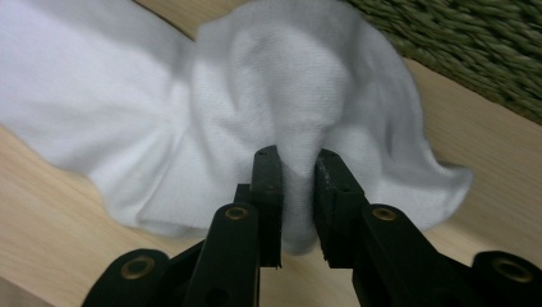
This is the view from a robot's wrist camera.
Question: Of the point at (221, 227) and the point at (100, 136), which has the smaller depth? Reply in plain English.
Answer: Looks like the point at (221, 227).

Question: At what distance from the camera does the point at (326, 62) appear? Reply in plain English.
Answer: Somewhere near 9.1 cm.

Question: Work out how far the point at (526, 156) is from the camera's viewpoint. Reply in plain English.
Answer: Depth: 13.1 cm.

